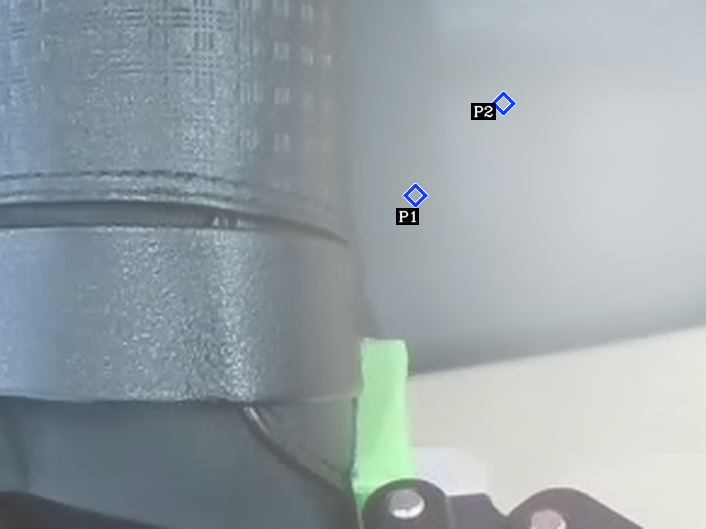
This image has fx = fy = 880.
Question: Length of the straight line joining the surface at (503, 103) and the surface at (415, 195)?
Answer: 42 millimeters

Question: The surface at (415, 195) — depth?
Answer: 290 millimeters

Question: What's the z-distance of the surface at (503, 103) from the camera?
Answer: 276 millimeters

